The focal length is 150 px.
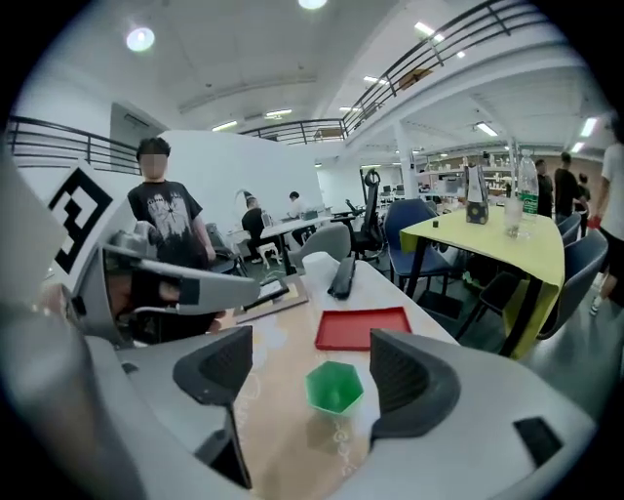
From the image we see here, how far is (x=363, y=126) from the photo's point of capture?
10.051 feet

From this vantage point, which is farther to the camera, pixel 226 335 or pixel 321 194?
pixel 321 194

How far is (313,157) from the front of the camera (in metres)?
2.929

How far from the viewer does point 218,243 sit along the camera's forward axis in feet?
7.796

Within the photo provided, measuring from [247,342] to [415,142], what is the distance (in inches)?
169.79

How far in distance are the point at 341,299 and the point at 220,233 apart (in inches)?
115.18

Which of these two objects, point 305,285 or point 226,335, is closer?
point 226,335

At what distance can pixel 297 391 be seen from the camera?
0.197 metres

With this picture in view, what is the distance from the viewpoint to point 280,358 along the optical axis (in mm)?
266

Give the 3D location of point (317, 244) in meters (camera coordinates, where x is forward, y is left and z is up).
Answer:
(0.829, -0.027, 0.062)

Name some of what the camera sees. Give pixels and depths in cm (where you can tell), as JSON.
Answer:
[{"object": "cup", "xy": [333, 388]}, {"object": "bench", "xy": [278, 435]}, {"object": "tray", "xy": [363, 331], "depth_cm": 28.5}]

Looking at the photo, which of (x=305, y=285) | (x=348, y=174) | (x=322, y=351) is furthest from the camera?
(x=348, y=174)

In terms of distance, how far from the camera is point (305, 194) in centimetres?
297.4

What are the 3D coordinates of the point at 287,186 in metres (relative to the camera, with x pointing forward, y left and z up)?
(2.835, 0.525, 1.430)

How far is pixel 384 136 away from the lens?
302.9 centimetres

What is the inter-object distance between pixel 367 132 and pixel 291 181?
260.7 centimetres

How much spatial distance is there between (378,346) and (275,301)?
0.386 m

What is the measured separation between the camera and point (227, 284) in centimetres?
10.4
